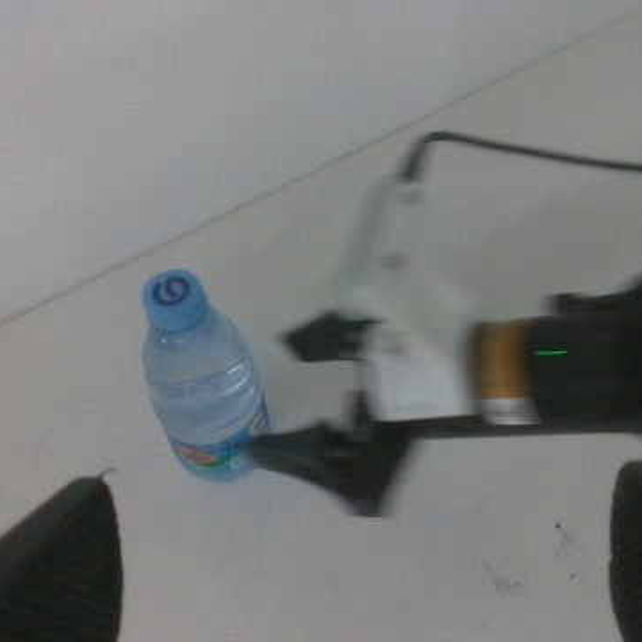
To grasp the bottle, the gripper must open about 6.0 cm.
